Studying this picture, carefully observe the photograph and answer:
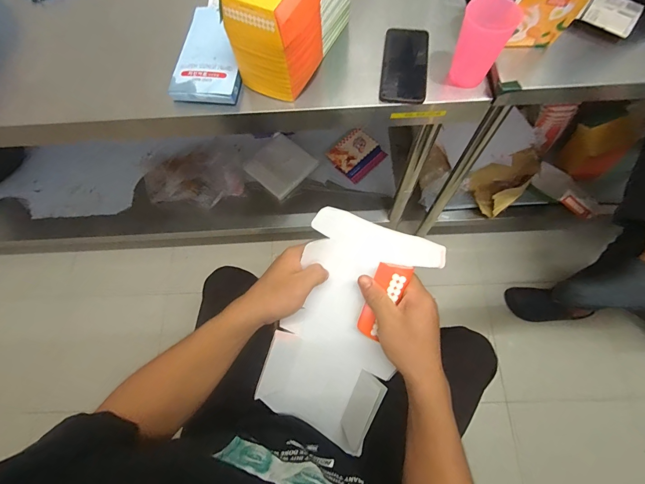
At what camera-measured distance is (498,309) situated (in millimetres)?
1244

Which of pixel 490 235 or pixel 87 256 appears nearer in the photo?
pixel 490 235

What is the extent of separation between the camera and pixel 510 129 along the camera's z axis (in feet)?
3.37

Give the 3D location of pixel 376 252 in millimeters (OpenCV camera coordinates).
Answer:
(67, 13, 411)

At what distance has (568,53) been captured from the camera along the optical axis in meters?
0.61

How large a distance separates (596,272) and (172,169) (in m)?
1.31

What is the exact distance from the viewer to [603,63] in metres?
0.62

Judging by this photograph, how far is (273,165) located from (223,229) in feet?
0.97

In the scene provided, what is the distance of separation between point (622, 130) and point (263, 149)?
1127 mm

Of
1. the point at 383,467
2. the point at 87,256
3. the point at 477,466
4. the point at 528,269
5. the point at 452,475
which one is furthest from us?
the point at 87,256

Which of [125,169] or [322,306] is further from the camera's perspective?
[125,169]

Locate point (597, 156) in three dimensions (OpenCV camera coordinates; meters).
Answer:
(0.836, -0.260, 1.019)

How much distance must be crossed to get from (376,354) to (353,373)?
0.148 feet

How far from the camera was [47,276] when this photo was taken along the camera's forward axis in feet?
4.50

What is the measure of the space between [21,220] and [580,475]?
227.1 centimetres

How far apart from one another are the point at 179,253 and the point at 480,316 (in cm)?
119.6

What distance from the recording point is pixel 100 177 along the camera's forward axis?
49.04 inches

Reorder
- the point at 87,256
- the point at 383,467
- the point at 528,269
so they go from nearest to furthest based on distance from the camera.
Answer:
the point at 383,467
the point at 528,269
the point at 87,256

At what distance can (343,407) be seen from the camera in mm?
462

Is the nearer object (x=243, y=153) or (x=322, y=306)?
(x=322, y=306)

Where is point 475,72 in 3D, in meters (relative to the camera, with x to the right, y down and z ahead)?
(0.258, -0.287, 0.567)

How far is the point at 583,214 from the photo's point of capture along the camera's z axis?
3.649ft

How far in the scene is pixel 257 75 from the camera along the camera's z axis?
58.9 cm
